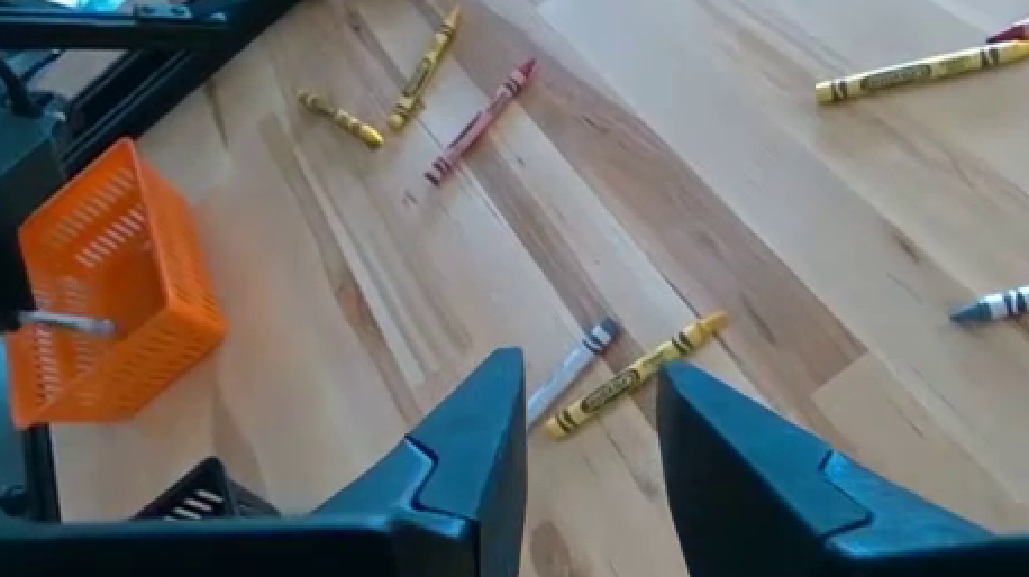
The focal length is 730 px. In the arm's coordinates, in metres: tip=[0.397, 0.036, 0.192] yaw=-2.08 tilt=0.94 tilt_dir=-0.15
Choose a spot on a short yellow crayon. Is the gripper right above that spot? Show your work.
Short yellow crayon: pixel (410, 95)
Going straight down, the gripper lands at: (802, 544)
Gap right in the image ≈ -0.187 m
Gap up in the image ≈ 0.267 m
Image right, in the arm's axes = (cos(yaw), sin(yaw)) = (cos(-2.08), sin(-2.08)) = (-0.487, -0.873)
Image up, in the arm's axes = (-sin(yaw), cos(yaw)) = (0.873, -0.487)
Move = gap right × image right + gap up × image up = -0.187 × (-0.487, -0.873) + 0.267 × (0.873, -0.487) = (0.324, 0.033) m
Target = tip + move = (0.397, 0.036) + (0.324, 0.033) = (0.721, 0.069) m
Length of the move = √(0.324² + 0.033²) = 0.326 m
Lined up (within 0.02 m)? 0.326 ≥ 0.02, so no
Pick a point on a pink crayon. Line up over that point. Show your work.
Pink crayon: pixel (520, 77)
Going straight down, the gripper lands at: (802, 544)
Gap right in the image ≈ -0.113 m
Gap up in the image ≈ 0.256 m
Image right, in the arm's axes = (cos(yaw), sin(yaw)) = (cos(-2.08), sin(-2.08)) = (-0.487, -0.873)
Image up, in the arm's axes = (-sin(yaw), cos(yaw)) = (0.873, -0.487)
Move = gap right × image right + gap up × image up = -0.113 × (-0.487, -0.873) + 0.256 × (0.873, -0.487) = (0.279, -0.026) m
Target = tip + move = (0.397, 0.036) + (0.279, -0.026) = (0.676, 0.010) m
Length of the move = √(0.279² + (-0.026)²) = 0.280 m
Lined up already (within 0.02 m)? 0.280 ≥ 0.02, so no
